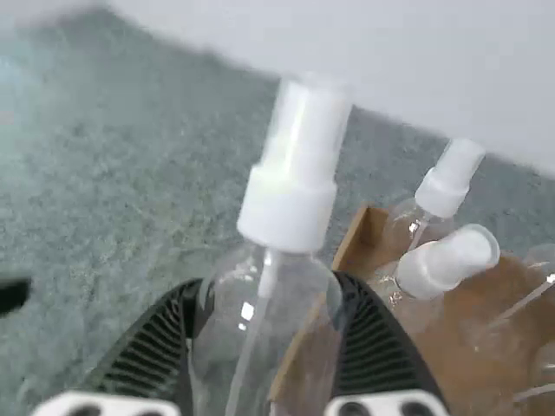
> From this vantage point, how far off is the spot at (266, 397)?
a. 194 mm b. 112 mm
b
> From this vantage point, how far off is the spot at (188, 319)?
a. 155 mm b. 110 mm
b
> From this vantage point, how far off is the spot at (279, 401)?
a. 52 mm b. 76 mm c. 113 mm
c
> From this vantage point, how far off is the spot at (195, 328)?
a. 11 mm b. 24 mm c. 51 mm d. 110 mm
d
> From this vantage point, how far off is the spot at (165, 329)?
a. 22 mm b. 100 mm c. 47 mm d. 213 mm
b
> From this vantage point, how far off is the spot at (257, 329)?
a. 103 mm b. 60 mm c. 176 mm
a
